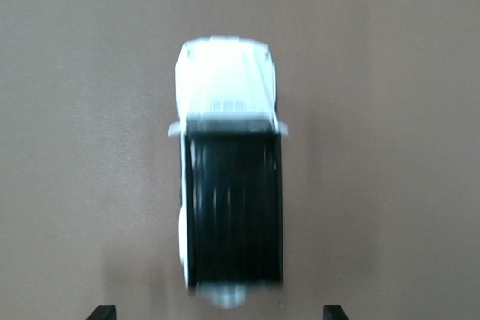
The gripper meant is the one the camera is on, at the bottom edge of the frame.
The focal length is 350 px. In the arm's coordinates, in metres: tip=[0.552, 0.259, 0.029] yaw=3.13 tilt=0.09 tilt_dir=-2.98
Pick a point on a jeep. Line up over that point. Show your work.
Jeep: at (229, 207)
Spot straight below the gripper: (219, 283)
Error right in the image ≈ 0.004 m
Error up in the image ≈ 0.054 m
Image right, in the arm's axes = (cos(yaw), sin(yaw)) = (cos(3.13), sin(3.13)) = (-1.000, 0.012)
Image up, in the arm's axes = (-sin(yaw), cos(yaw)) = (-0.012, -1.000)
Move = error right × image right + error up × image up = 0.004 × (-1.000, 0.012) + 0.054 × (-0.012, -1.000) = (-0.005, -0.054) m
Target = tip + move = (0.552, 0.259) + (-0.005, -0.054) = (0.547, 0.205) m
Distance to move = √((-0.005)² + (-0.054)²) = 0.054 m
Lined up already (within 0.02 m)? 0.054 ≥ 0.02, so no
